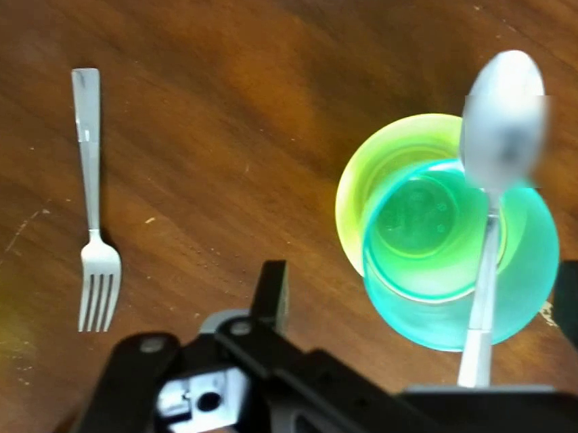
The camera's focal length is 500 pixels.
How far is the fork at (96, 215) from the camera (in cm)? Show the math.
Physical size ~ 19.1 cm
Opposite edges: (93, 68), (100, 331)
Size in the image = sqrt((100 - 93)**2 + (331 - 68)**2) = 263 px
Distance = focal length * physical size / size in the image = 500 * 19.1 / 263 = 36.3 cm
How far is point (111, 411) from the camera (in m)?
0.088
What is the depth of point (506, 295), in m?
0.237
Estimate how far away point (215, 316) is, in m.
0.344
